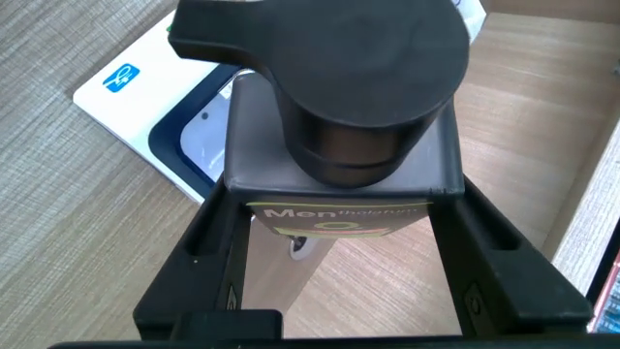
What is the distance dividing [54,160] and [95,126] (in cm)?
3.0

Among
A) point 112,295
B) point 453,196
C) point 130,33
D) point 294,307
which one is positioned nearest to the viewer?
point 453,196

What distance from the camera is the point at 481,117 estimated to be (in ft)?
1.655

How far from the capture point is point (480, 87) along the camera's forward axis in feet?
1.750

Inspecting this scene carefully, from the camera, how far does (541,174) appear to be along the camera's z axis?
0.427 meters

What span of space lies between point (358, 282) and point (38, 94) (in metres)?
0.404

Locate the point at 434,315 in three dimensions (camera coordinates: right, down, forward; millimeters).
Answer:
(156, 176, 389)

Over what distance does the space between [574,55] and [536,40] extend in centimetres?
6.8

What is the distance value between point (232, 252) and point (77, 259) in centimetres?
20.2

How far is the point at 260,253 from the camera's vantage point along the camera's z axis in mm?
371

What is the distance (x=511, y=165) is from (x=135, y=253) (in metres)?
0.480

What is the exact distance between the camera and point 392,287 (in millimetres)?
427

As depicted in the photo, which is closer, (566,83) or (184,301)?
(184,301)

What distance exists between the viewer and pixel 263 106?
0.096 m

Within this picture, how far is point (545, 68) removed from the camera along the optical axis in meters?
0.508

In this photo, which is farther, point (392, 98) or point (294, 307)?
point (294, 307)

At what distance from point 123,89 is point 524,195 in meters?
0.471

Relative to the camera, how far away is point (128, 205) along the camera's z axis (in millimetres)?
235

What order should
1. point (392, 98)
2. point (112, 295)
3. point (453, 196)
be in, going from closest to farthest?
1. point (392, 98)
2. point (453, 196)
3. point (112, 295)

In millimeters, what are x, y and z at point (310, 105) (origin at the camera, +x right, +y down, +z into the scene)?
(0, -12, 56)

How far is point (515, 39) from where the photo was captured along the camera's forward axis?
0.559 meters

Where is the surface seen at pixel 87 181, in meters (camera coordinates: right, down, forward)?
(-0.146, 0.005, 0.207)

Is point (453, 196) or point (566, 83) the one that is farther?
point (566, 83)
